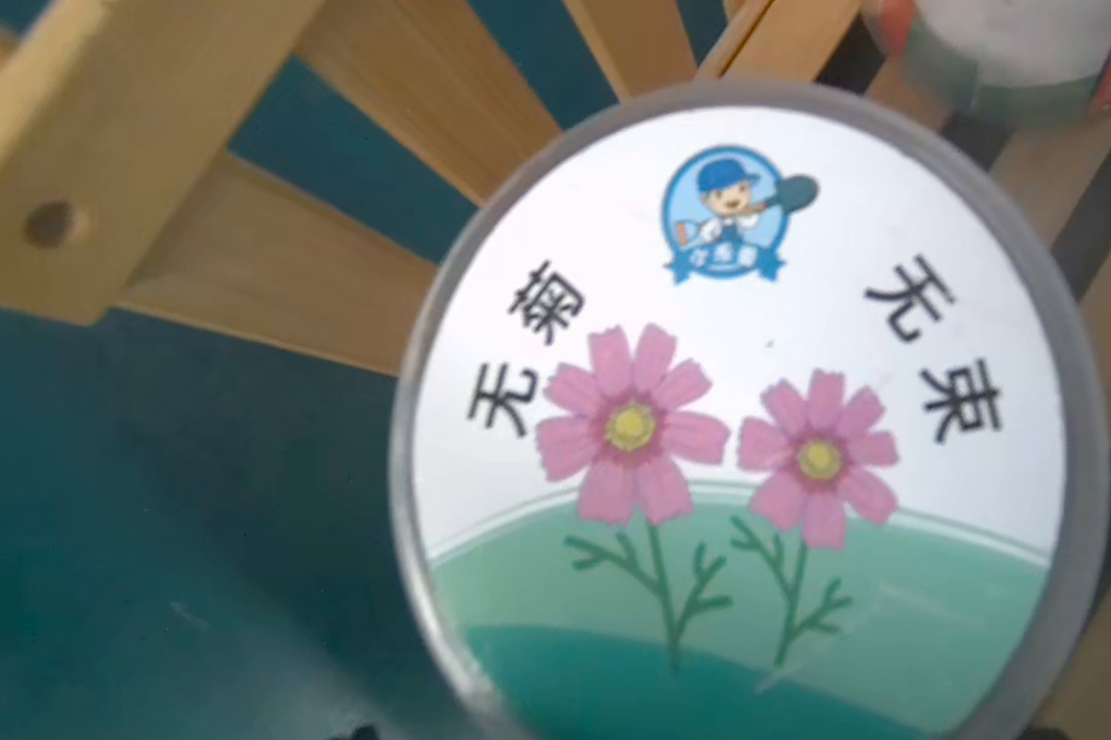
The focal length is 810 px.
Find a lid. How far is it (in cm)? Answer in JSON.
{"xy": [752, 454], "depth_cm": 9.1}
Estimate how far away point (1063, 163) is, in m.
0.181
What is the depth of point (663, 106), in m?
0.104
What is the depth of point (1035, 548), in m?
0.086
